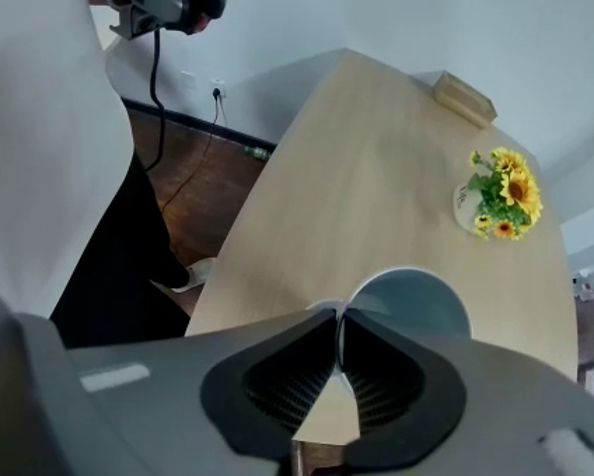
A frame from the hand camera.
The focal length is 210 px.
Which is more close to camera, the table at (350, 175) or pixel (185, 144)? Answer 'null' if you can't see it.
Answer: table at (350, 175)
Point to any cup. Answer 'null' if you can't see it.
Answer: (422, 297)
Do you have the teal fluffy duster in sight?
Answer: No
